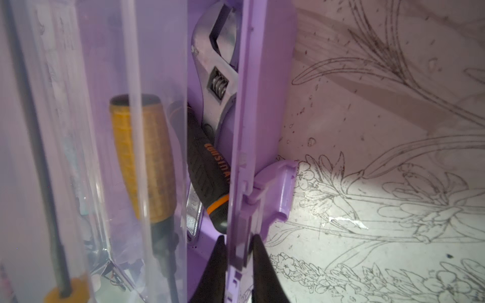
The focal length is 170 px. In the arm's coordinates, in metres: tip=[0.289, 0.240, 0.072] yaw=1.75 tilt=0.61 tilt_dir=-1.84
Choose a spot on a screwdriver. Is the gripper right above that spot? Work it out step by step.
Screwdriver: pixel (214, 200)
Going straight down, the gripper lands at: (239, 245)
Gap right in the image ≈ -0.037 m
Gap up in the image ≈ 0.006 m
Image right, in the arm's axes = (cos(yaw), sin(yaw)) = (cos(1.75), sin(1.75)) = (-0.178, 0.984)
Image up, in the arm's axes = (-sin(yaw), cos(yaw)) = (-0.984, -0.178)
Move = gap right × image right + gap up × image up = -0.037 × (-0.178, 0.984) + 0.006 × (-0.984, -0.178) = (0.001, -0.037) m
Goal = tip + move = (0.289, 0.240) + (0.001, -0.037) = (0.290, 0.203) m
Length of the move = √(0.001² + (-0.037)²) = 0.037 m
Lined up (within 0.02 m)? 0.037 ≥ 0.02, so no
